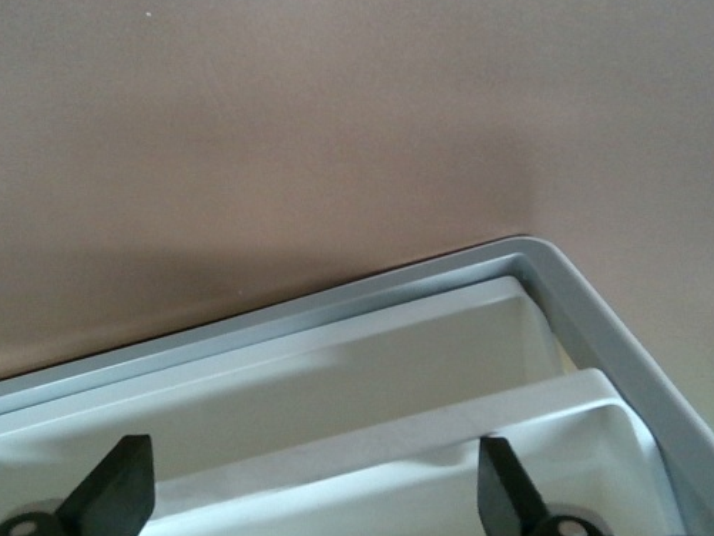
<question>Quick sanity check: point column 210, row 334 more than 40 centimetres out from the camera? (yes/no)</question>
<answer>No</answer>
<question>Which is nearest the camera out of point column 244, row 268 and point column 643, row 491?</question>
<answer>Point column 643, row 491</answer>
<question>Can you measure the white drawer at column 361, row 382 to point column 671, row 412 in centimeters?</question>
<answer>Approximately 10.5 centimetres</answer>
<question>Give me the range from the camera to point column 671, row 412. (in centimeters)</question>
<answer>Approximately 15.2 centimetres</answer>
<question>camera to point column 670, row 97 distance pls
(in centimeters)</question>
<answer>Approximately 19.2 centimetres</answer>
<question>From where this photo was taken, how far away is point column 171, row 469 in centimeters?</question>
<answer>Approximately 22.7 centimetres</answer>
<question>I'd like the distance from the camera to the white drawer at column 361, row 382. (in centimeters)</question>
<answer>Approximately 21.4 centimetres</answer>
